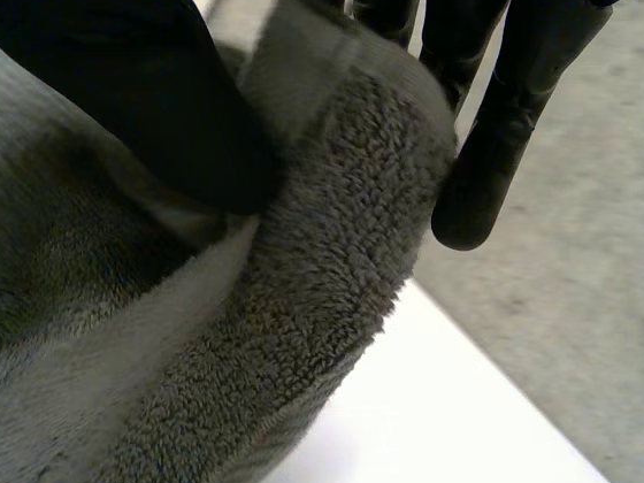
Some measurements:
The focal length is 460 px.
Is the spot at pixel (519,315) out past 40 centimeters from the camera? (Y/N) Y.
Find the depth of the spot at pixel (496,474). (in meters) I'd estimate 0.37 meters.
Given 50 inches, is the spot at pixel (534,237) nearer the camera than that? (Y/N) Y.
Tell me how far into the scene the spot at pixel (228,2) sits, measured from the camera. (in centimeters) Looks like 87 centimeters.
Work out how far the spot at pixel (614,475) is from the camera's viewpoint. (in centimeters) That's 50 centimeters.
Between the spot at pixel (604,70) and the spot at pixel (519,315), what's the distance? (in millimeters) It comes to 305 millimeters.
